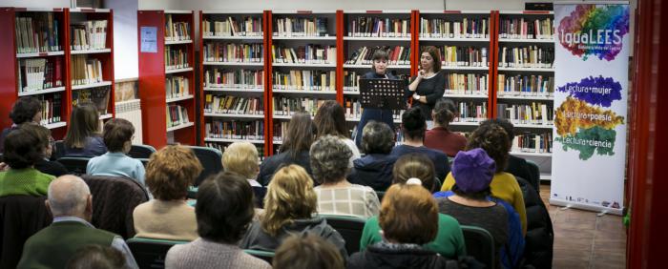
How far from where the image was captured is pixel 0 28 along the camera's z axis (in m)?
7.70

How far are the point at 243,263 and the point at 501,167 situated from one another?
206cm

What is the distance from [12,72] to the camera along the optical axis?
25.2ft

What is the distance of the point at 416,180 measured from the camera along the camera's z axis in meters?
4.01

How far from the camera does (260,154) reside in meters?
11.1

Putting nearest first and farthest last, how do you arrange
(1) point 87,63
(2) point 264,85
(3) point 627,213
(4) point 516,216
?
(4) point 516,216, (3) point 627,213, (1) point 87,63, (2) point 264,85

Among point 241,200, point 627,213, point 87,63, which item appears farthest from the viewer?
point 87,63

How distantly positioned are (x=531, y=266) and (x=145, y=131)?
6924 millimetres

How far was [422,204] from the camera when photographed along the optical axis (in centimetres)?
303

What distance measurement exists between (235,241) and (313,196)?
544 millimetres

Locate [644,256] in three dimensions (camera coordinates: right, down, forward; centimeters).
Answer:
(91, 36, 236)

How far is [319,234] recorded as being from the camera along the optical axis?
346 centimetres

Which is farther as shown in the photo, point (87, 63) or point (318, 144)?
point (87, 63)

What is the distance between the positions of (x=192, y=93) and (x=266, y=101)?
109cm

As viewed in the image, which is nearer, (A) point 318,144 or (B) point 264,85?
(A) point 318,144

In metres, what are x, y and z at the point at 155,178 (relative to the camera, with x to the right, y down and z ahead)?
(-0.86, 0.21, 3.91)

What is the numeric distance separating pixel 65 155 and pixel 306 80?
4.86 meters

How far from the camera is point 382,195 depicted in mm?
4617

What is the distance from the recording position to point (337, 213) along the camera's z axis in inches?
166

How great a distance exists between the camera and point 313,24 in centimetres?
1040

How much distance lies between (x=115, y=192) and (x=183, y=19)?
6.62 meters

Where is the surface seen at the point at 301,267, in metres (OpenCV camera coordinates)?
(-0.09, 0.38, 2.29)

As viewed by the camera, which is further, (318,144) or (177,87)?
(177,87)
